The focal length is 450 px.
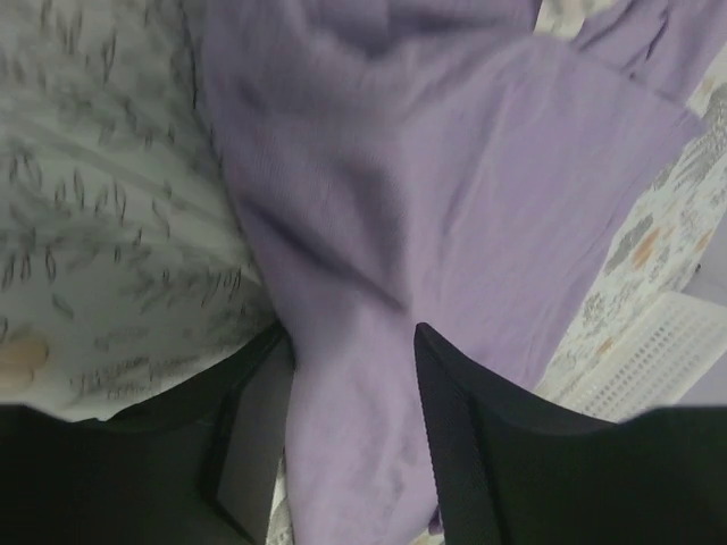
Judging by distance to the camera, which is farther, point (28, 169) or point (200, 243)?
point (200, 243)

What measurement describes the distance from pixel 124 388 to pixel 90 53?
0.283ft

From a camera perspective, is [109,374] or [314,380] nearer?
[109,374]

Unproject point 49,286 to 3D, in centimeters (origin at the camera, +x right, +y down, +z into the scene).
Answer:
(-6.4, 0.2, 9.2)

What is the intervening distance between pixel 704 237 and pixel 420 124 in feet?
2.217

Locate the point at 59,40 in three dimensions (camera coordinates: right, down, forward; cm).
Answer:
(-4.7, -3.8, 7.0)

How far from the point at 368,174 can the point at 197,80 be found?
0.168 feet

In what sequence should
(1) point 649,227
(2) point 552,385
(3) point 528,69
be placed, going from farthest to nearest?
(2) point 552,385 → (1) point 649,227 → (3) point 528,69

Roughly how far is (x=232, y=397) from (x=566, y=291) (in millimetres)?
292

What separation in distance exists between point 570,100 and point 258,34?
0.451 ft

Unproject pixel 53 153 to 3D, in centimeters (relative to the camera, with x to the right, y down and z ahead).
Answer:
(-5.4, -2.2, 7.9)

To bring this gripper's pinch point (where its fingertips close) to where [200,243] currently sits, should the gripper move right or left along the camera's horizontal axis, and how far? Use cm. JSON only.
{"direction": "left", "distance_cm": 3.7}

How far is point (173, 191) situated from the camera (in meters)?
0.097

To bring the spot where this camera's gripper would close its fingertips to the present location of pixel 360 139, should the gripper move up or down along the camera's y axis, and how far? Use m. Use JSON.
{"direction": "up", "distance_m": 0.053}

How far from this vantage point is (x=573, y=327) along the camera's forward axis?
0.432 m

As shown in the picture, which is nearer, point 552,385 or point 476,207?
point 476,207

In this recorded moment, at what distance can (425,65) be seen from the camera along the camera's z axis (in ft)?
0.368

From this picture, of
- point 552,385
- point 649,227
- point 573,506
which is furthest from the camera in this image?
point 552,385

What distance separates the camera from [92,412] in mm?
120

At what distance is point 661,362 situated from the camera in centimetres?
61.9

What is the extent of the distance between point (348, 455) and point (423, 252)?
13.6cm

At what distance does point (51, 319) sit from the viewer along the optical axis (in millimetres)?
97

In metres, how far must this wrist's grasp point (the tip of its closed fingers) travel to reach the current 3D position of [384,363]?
0.057

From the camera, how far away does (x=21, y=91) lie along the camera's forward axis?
71 millimetres

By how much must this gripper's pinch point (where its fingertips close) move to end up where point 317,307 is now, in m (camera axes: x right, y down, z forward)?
(-0.011, -0.008, 0.000)

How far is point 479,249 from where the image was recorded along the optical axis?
20.1 centimetres

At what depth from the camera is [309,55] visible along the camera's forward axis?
0.307 ft
